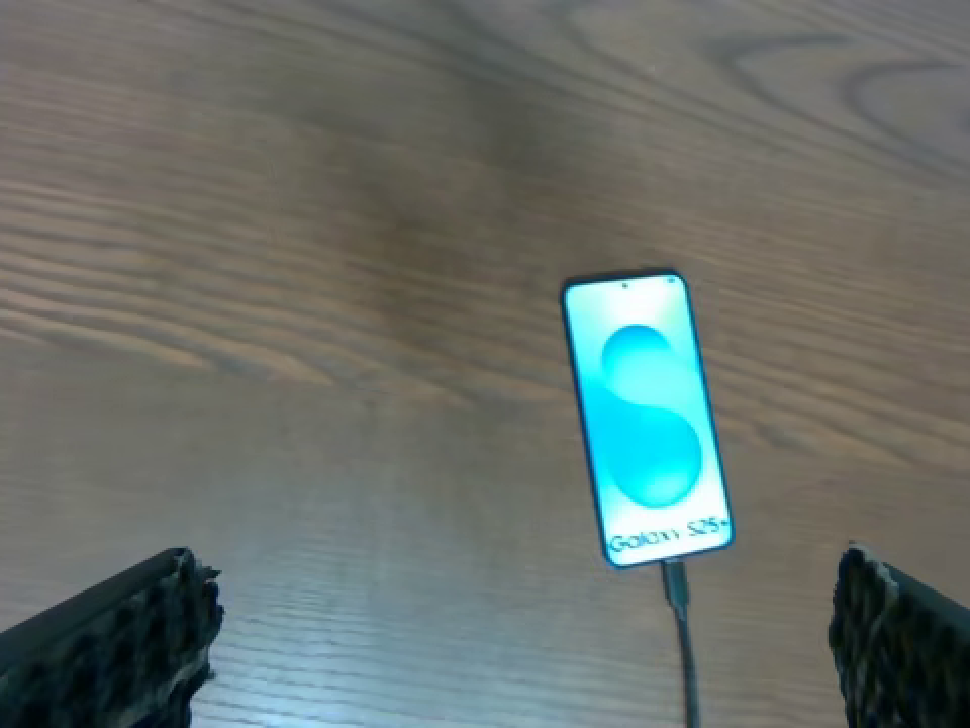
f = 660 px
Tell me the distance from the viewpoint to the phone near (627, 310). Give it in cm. 37.1 centimetres
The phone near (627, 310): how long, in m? 0.158 metres
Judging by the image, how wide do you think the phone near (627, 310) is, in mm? 73 millimetres
